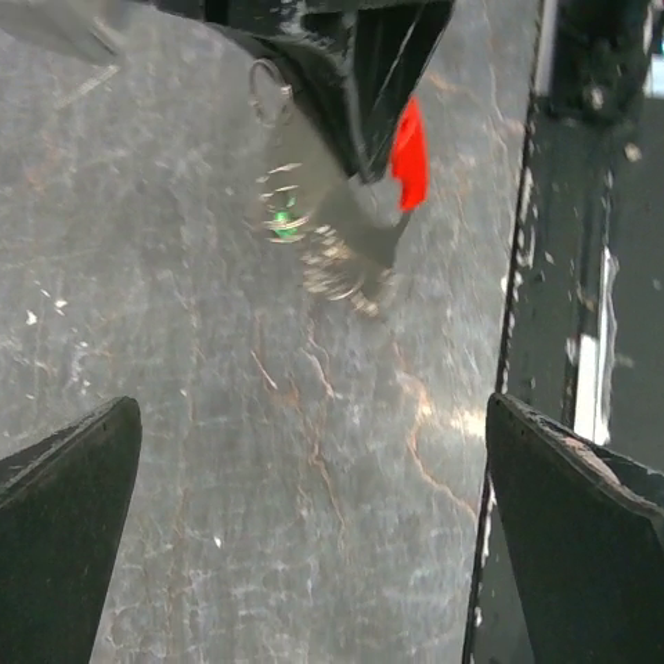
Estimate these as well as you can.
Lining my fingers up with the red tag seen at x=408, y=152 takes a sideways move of 4.7 cm to the right.
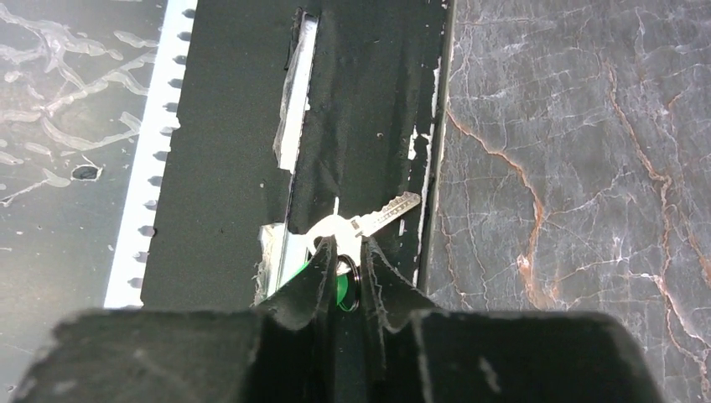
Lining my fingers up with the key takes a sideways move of 0.4 cm to the right.
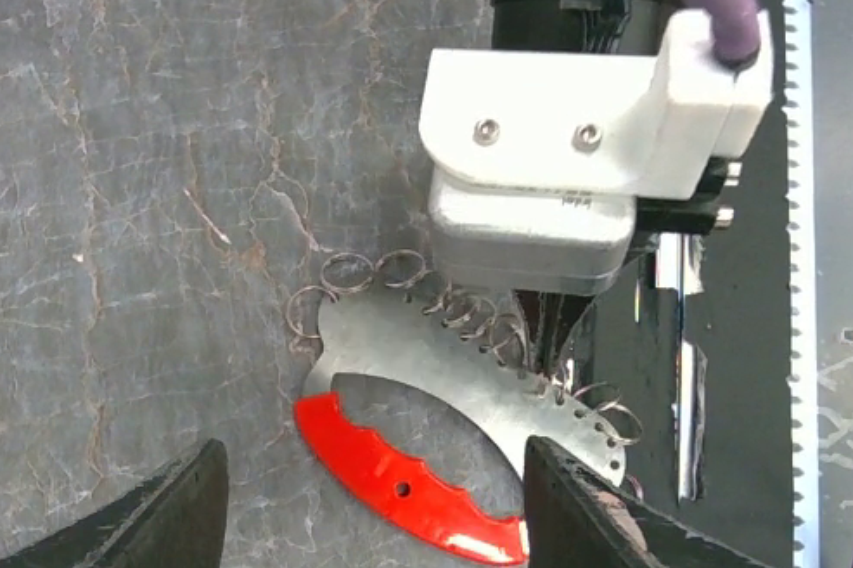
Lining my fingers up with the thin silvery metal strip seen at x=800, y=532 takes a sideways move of 18.9 cm to the right.
